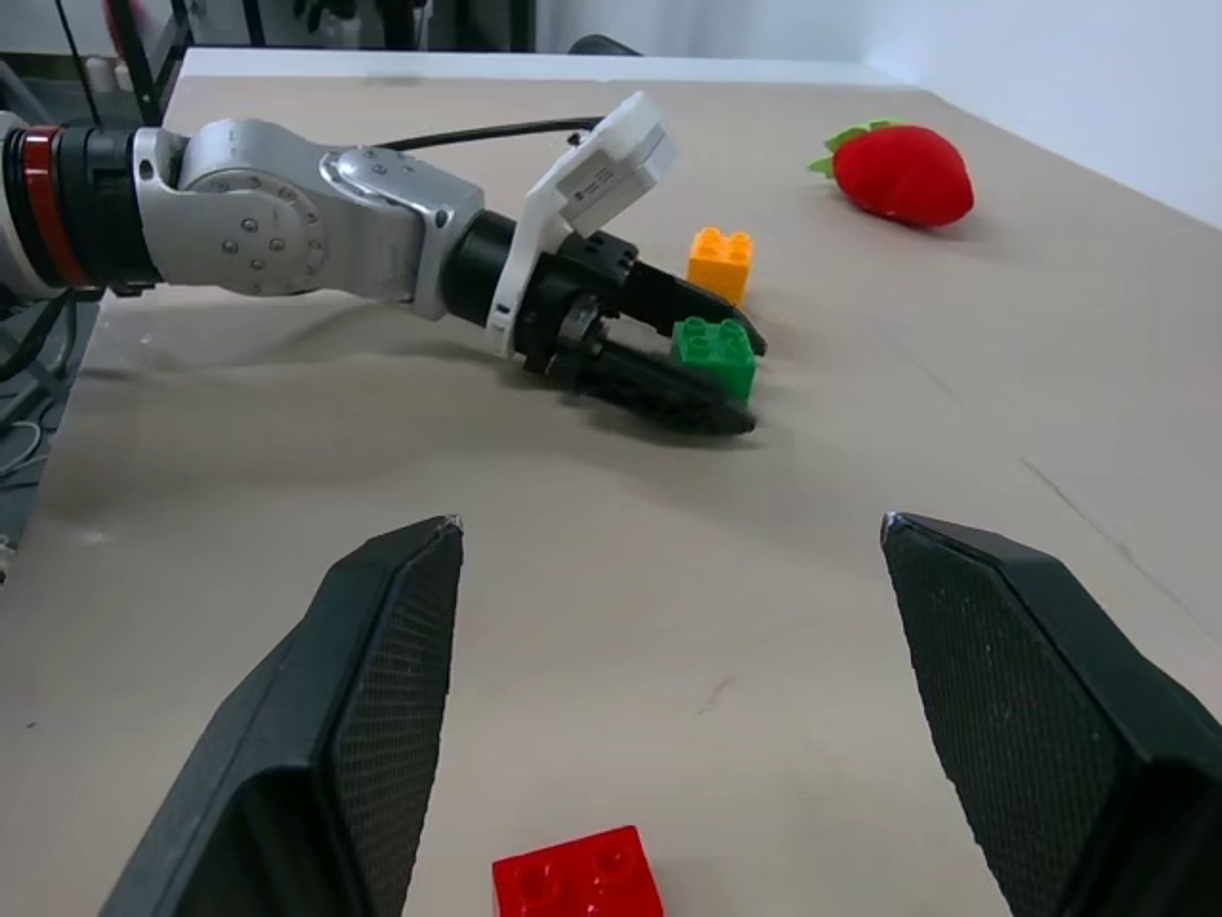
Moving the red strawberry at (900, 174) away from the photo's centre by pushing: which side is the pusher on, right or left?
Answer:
left
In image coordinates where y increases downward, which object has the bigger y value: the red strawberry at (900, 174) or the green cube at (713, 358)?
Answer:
the green cube
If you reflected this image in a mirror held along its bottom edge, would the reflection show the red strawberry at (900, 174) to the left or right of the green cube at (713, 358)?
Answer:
right
